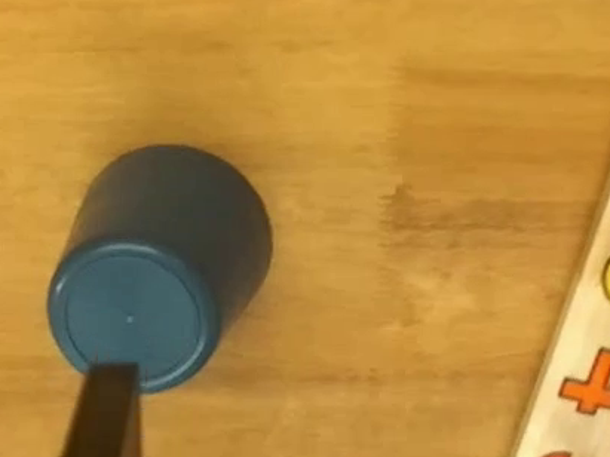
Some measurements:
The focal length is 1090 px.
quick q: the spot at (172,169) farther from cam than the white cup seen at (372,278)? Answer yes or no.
no white cup in view
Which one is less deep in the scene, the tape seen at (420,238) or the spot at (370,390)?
no tape in this image
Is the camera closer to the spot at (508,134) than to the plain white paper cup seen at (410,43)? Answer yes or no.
not in view
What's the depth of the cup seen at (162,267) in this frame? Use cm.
34
